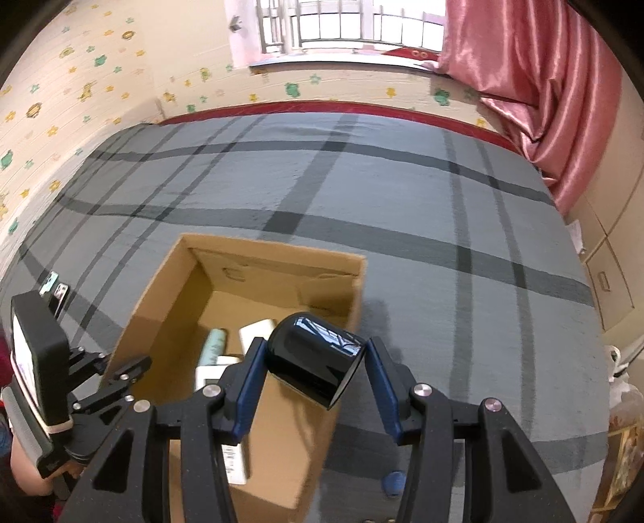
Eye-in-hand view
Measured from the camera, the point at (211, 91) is 101.1 cm away.
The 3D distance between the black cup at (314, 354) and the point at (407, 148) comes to 62.4 cm.
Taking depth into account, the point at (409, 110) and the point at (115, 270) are 121.4 cm apart.
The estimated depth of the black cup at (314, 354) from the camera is 10.0 cm.
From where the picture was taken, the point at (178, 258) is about 25.7 cm away.
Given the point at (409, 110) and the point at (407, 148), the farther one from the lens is the point at (409, 110).
